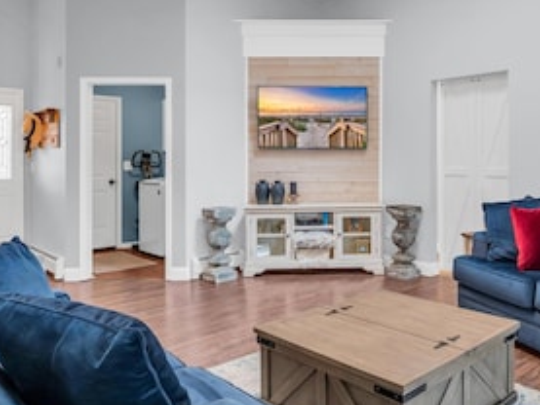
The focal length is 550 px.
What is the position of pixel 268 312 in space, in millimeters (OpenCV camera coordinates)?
(23, 847, 4461)

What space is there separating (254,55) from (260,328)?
395 centimetres

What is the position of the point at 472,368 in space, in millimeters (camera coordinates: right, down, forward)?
(879, 713, 2313)

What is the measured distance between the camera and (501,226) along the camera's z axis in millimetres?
3808

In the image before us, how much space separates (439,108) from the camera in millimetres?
5342

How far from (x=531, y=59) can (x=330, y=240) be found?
267cm

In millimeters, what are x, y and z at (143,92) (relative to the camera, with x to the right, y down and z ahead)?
(-1643, -1518, 7793)

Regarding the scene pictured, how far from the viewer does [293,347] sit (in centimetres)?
240

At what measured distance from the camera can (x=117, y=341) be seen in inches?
49.1

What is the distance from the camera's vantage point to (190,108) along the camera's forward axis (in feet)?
18.7

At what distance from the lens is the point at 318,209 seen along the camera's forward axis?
5.71 meters

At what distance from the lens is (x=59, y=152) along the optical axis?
6.07m

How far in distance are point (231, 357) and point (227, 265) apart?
7.25ft

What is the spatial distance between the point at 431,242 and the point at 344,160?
51.5 inches

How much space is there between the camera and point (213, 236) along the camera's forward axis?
5662 millimetres

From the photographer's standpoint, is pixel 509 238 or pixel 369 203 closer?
pixel 509 238

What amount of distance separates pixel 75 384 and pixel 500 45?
4.52 m

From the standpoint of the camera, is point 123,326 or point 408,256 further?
point 408,256

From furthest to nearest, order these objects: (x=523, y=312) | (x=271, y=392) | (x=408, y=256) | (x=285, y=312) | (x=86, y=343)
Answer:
(x=408, y=256) → (x=285, y=312) → (x=523, y=312) → (x=271, y=392) → (x=86, y=343)

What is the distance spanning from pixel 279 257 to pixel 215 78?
1975 millimetres

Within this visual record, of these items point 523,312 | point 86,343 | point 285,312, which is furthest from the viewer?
point 285,312

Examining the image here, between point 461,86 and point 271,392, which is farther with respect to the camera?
point 461,86

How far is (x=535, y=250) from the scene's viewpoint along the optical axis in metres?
3.37
